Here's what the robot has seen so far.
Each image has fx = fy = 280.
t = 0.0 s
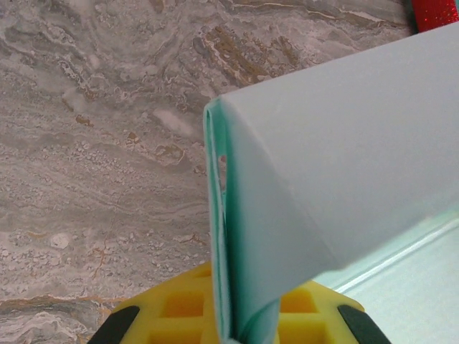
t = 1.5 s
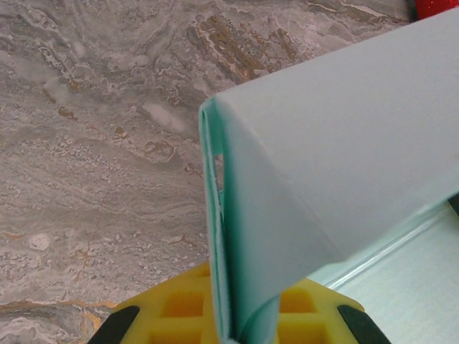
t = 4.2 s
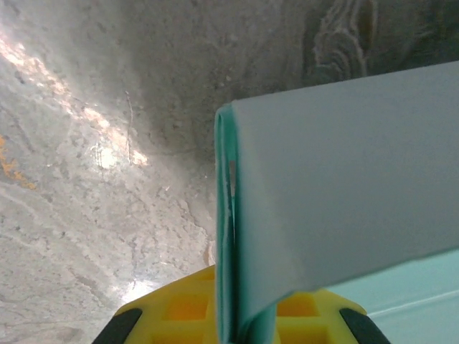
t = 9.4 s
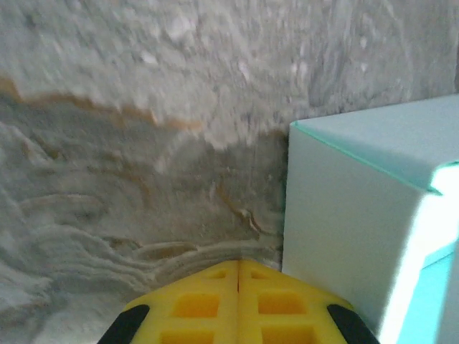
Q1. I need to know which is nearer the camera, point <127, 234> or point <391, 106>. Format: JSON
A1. {"answer": "point <127, 234>"}

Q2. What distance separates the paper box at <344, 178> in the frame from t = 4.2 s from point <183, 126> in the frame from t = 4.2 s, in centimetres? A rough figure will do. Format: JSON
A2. {"answer_cm": 5}

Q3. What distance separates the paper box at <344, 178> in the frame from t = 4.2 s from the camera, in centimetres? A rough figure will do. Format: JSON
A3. {"answer_cm": 5}

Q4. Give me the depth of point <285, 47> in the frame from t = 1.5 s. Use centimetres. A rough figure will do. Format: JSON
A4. {"answer_cm": 26}

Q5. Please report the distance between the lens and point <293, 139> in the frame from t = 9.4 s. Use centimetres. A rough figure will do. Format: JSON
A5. {"answer_cm": 8}

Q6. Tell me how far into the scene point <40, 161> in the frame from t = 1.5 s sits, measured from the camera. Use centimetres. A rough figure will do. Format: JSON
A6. {"answer_cm": 17}

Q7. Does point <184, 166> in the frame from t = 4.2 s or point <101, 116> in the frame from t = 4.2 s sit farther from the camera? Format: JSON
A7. {"answer": "point <184, 166> in the frame from t = 4.2 s"}

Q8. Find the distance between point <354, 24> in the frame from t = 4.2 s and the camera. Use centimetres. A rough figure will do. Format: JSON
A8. {"answer_cm": 7}

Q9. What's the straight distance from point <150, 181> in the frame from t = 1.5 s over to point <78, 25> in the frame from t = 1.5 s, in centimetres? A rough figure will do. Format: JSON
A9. {"answer_cm": 12}

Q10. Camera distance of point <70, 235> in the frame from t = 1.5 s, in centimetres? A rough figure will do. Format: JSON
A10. {"answer_cm": 18}

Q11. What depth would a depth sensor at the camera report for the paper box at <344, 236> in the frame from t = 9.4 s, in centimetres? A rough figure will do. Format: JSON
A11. {"answer_cm": 6}

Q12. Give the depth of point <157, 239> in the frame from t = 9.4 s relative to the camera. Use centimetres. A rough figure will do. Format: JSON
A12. {"answer_cm": 7}

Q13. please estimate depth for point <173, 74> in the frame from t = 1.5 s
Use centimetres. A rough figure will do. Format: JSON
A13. {"answer_cm": 21}

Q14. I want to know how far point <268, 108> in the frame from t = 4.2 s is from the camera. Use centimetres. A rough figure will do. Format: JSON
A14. {"answer_cm": 7}

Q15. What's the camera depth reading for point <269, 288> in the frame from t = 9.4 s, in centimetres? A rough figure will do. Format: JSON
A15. {"answer_cm": 7}

